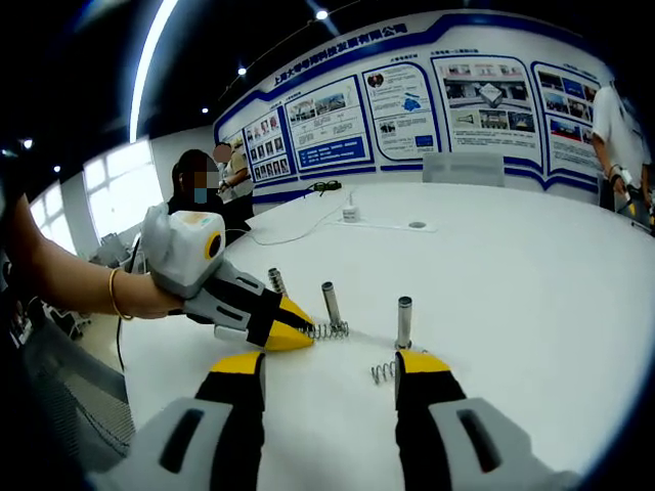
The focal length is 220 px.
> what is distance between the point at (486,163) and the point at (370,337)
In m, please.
I'd say 0.981 m.
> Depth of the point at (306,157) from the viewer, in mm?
Its depth is about 2700 mm.
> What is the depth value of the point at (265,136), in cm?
Close to 294.0 cm.
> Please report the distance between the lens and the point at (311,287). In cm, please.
31.2 cm from the camera.
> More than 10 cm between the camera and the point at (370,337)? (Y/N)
Y.
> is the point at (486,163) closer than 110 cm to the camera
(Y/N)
Y.
